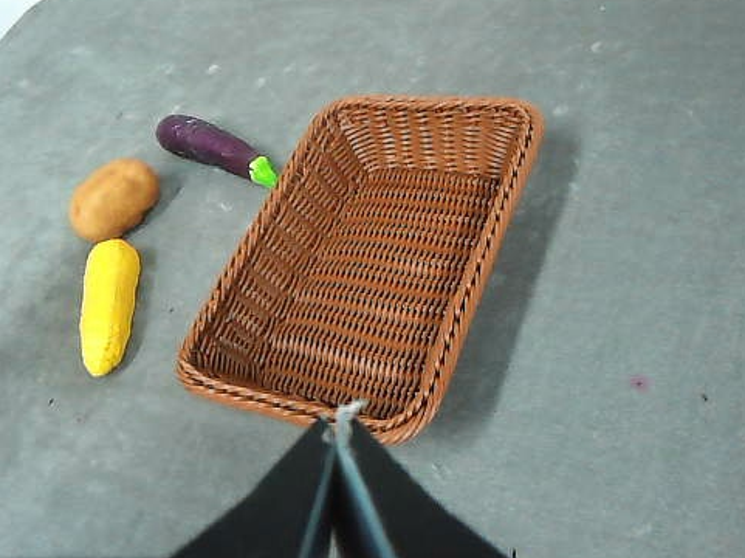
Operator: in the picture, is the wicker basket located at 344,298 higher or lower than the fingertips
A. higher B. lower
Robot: A
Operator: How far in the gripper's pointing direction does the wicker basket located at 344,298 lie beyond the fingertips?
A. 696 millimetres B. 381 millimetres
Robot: B
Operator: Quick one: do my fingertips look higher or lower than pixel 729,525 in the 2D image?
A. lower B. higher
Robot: B
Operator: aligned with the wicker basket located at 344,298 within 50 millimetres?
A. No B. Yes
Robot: A
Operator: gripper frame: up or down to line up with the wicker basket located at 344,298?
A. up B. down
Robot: B
